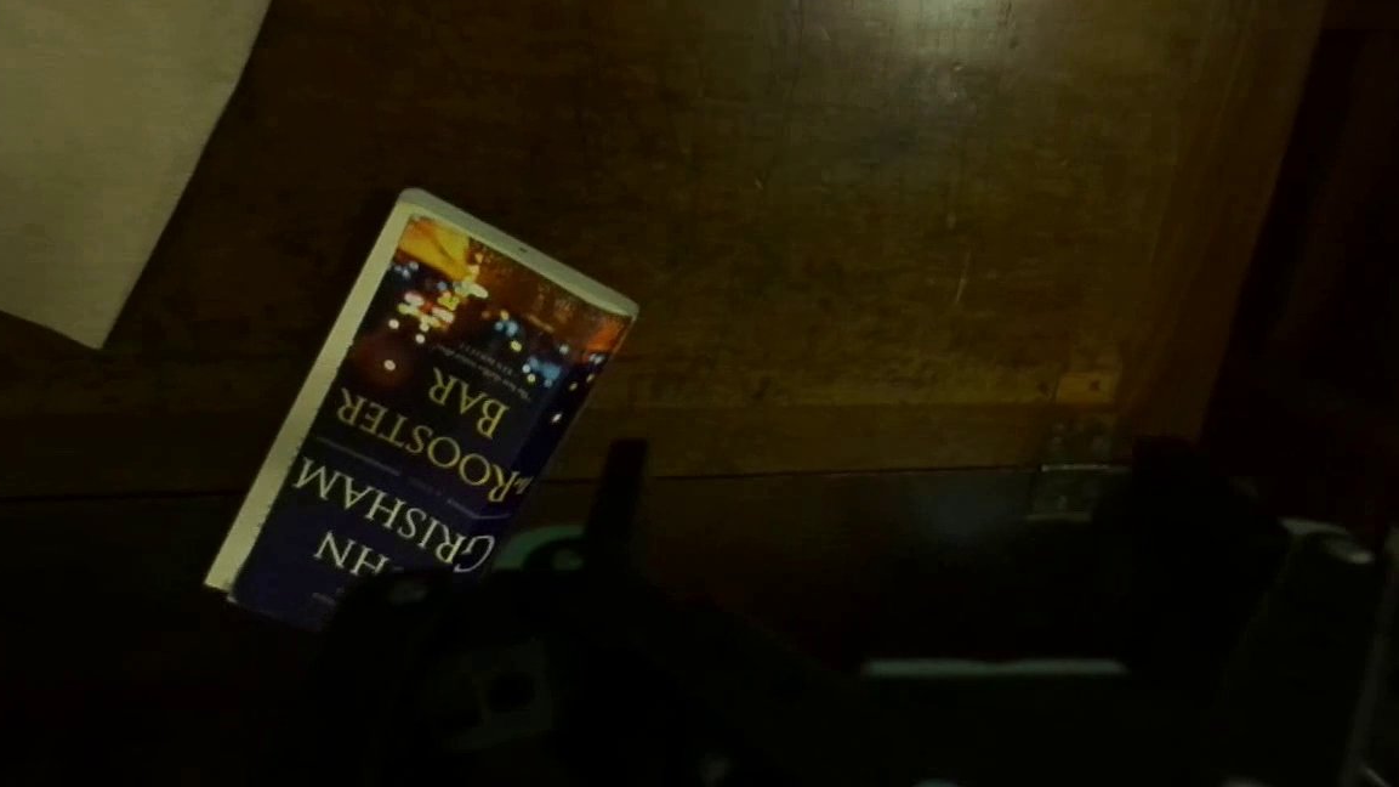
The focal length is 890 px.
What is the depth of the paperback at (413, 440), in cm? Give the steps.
True size ≈ 10.1 cm
Edge pixels: (304, 384), (523, 497)
Size in the image = sqrt((523 - 304)^2 + (497 - 384)^2) = 246 px
Depth = focal length * true size / size in the image = 890 * 10.1 / 246 = 36.5 cm
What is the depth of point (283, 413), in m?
0.389
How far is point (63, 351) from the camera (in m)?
0.362
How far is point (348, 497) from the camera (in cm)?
38.0
